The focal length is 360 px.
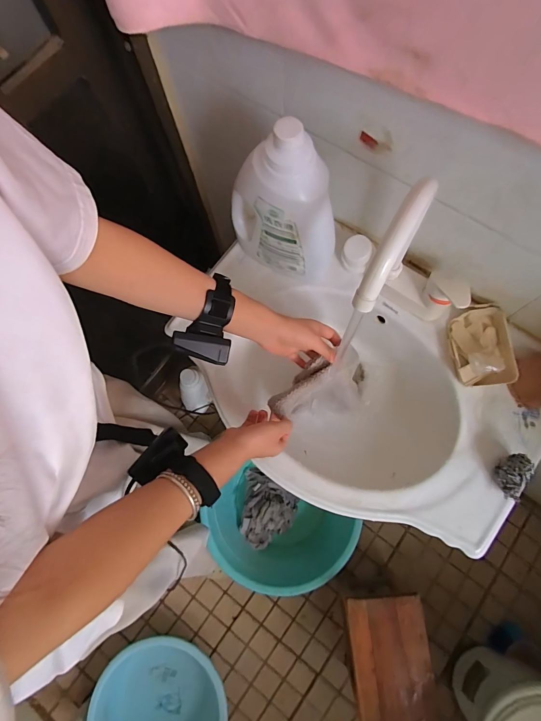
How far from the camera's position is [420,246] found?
0.583 meters

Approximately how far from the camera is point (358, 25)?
0.352m

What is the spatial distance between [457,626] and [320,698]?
0.493 meters

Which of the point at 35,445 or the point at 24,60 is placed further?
the point at 24,60

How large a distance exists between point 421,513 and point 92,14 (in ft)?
2.794

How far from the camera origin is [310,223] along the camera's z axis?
48.1cm

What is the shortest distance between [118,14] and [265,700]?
63.36 inches

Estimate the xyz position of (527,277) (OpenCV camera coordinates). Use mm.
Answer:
(362, -117, 505)

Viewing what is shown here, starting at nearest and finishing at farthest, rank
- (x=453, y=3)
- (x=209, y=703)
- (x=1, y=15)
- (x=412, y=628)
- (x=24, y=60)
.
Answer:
(x=453, y=3)
(x=1, y=15)
(x=24, y=60)
(x=412, y=628)
(x=209, y=703)

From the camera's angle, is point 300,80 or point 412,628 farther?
point 412,628

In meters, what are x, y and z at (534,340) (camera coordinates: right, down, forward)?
(0.425, -0.031, 0.578)

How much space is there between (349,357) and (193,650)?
3.429 ft

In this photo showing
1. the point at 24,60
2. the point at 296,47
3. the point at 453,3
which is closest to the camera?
the point at 453,3

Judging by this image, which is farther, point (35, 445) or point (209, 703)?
point (209, 703)

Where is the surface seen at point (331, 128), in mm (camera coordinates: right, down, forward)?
(85, -323, 500)

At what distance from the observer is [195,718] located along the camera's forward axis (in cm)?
107.4

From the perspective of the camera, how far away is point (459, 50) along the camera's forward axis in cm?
32.2

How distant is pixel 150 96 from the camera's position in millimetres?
631

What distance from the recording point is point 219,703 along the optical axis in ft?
3.493

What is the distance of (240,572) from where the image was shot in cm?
105.4

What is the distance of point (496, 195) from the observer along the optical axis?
0.437 metres

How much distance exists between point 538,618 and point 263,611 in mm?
844

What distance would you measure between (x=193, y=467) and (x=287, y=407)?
0.580ft
